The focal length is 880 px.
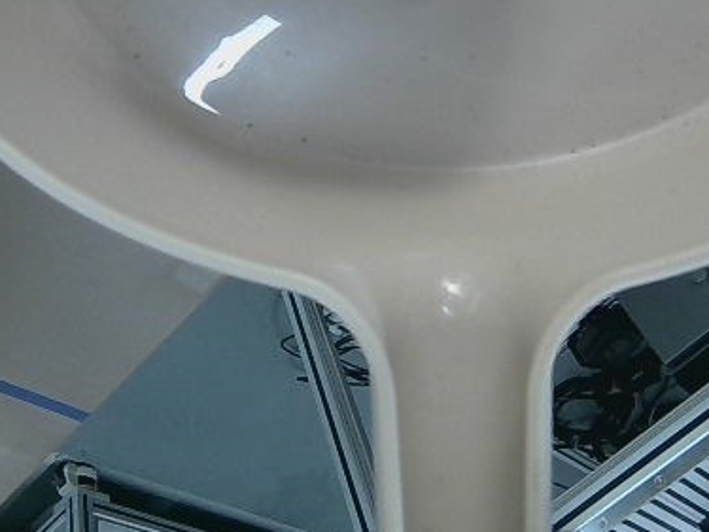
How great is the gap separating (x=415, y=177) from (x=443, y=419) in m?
0.076

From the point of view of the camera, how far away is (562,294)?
0.159 m

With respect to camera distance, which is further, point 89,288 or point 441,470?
point 89,288

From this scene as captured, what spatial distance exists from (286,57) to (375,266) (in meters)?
0.076

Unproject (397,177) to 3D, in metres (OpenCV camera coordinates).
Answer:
(0.010, -0.021, 0.210)

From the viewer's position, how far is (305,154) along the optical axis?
0.703ft

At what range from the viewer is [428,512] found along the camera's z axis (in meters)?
0.146

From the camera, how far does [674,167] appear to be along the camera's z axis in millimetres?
187

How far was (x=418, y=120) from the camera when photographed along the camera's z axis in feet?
0.704

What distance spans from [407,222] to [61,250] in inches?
16.03

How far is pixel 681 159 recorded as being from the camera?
0.618ft

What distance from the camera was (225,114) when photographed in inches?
8.41

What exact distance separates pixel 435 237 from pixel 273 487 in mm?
2043

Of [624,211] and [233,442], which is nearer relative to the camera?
[624,211]

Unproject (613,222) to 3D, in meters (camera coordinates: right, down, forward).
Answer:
(0.052, -0.009, 0.175)

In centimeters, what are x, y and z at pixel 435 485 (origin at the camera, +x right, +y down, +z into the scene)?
(1.4, 3.7, 14.7)

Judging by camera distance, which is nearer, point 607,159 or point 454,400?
point 454,400

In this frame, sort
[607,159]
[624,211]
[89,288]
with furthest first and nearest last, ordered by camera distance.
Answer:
[89,288] > [607,159] > [624,211]

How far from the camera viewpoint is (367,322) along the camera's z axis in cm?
15.6

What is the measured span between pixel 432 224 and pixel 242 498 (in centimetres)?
205.0

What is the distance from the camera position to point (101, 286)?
570mm

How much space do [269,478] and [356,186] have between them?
1985 millimetres

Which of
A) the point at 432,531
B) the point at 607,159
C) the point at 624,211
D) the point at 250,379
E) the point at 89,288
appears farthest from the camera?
the point at 250,379
